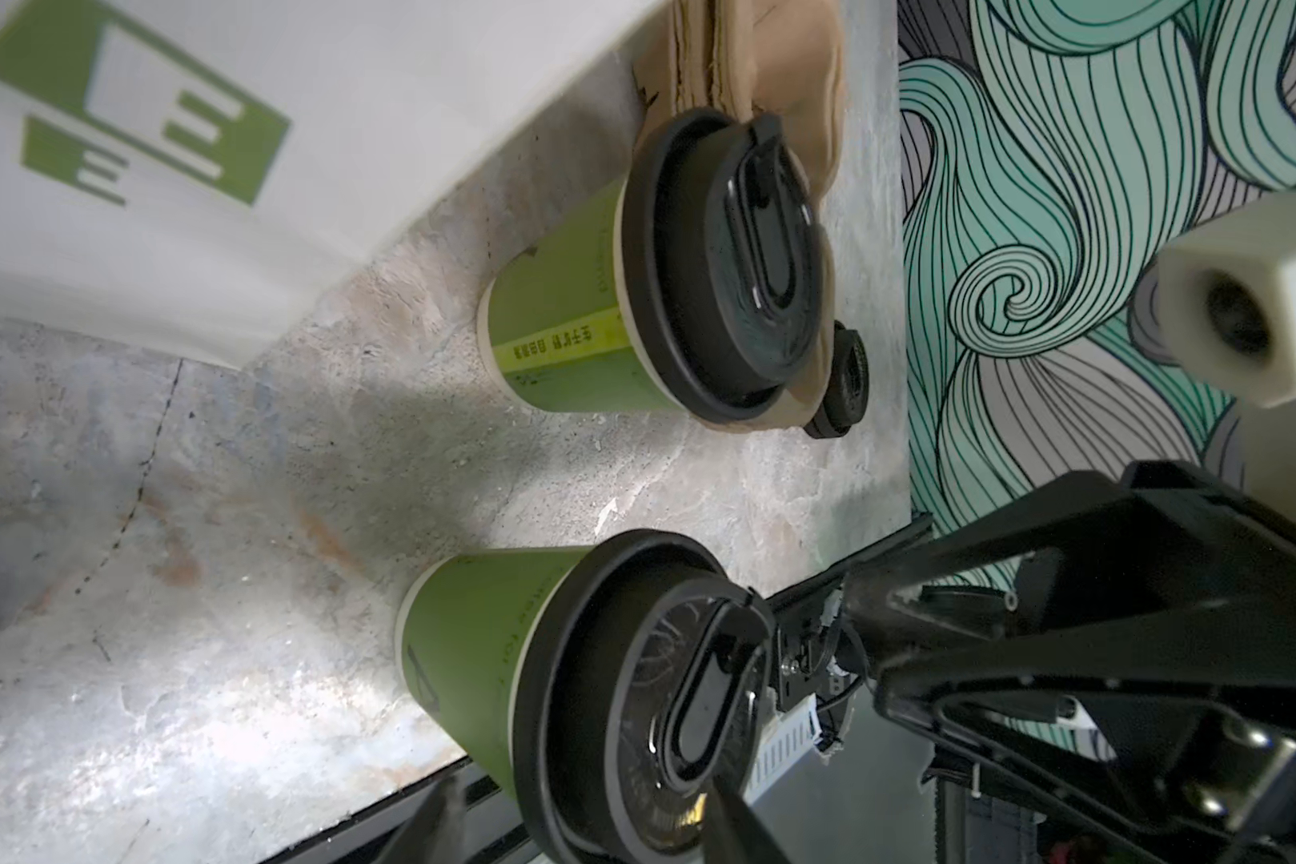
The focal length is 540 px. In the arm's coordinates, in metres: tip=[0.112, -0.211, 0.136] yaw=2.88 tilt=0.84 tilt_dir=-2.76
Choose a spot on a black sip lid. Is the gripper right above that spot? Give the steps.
Black sip lid: at (720, 235)
Spot straight below the gripper: (326, 646)
Error right in the image ≈ 0.062 m
Error up in the image ≈ 0.116 m
Image right, in the arm's axes = (cos(yaw), sin(yaw)) = (cos(2.88), sin(2.88)) = (-0.966, 0.259)
Image up, in the arm's axes = (-sin(yaw), cos(yaw)) = (-0.259, -0.966)
Move = error right × image right + error up × image up = 0.062 × (-0.966, 0.259) + 0.116 × (-0.259, -0.966) = (-0.090, -0.096) m
New position = tip + move = (0.112, -0.211) + (-0.090, -0.096) = (0.022, -0.307) m
Distance to move = √((-0.090)² + (-0.096)²) = 0.132 m
Lined up (within 0.02 m)? 0.132 ≥ 0.02, so no
